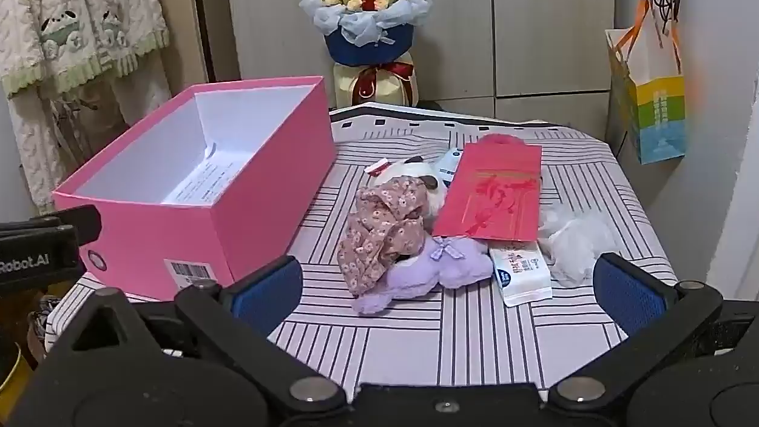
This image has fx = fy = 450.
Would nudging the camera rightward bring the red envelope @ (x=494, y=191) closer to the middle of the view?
Yes
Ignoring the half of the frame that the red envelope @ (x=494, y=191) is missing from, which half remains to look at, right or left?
Right
